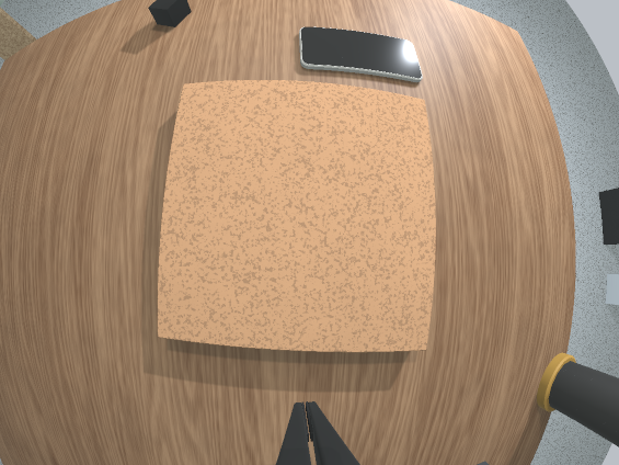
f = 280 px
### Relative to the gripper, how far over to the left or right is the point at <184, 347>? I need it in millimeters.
Just about 107 millimeters to the left.

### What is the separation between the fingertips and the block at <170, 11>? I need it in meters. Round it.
It's 0.43 meters.

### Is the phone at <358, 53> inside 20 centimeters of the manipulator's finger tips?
No.

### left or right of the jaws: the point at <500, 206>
Confirmed: right.

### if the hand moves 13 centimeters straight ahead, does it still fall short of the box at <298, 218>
No.

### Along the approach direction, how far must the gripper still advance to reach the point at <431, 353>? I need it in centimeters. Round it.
10 centimeters from the fingertips.

